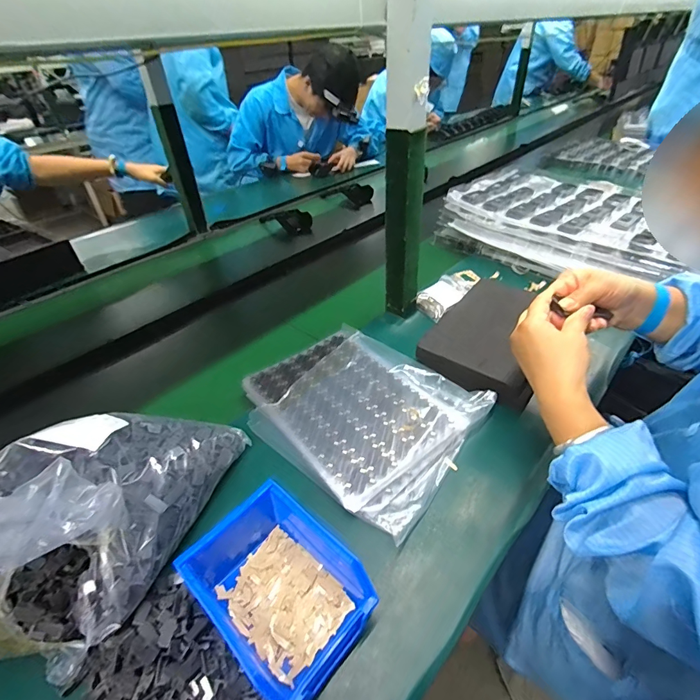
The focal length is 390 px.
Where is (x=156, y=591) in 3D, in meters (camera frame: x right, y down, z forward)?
(-0.181, 0.226, 0.367)

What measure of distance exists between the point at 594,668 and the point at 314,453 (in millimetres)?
427

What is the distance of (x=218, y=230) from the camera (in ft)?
3.669

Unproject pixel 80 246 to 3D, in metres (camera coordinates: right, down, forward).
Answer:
(-0.751, -0.289, 1.092)

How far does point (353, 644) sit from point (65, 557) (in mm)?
279

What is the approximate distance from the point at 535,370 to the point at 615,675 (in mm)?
375

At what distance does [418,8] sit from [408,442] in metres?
0.499

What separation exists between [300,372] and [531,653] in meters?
0.537

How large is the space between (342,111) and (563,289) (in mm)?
1392

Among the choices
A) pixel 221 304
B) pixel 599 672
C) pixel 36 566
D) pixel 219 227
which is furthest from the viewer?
pixel 219 227

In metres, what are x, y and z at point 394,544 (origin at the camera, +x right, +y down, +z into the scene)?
(0.046, 0.201, 0.403)

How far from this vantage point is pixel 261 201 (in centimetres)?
164.8

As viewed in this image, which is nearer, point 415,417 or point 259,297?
point 415,417

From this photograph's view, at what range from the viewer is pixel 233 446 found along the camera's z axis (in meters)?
0.470

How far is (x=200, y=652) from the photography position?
0.327 m

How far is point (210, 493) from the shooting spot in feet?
1.424

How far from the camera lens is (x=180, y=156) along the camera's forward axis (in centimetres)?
103.7

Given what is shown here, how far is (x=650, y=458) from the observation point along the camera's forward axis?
34.3 cm

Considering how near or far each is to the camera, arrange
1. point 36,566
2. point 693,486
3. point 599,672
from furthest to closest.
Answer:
point 599,672, point 36,566, point 693,486

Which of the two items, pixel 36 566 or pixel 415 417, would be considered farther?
pixel 415 417

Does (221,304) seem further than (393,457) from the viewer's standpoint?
Yes

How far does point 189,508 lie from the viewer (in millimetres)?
401

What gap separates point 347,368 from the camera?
1.928 ft
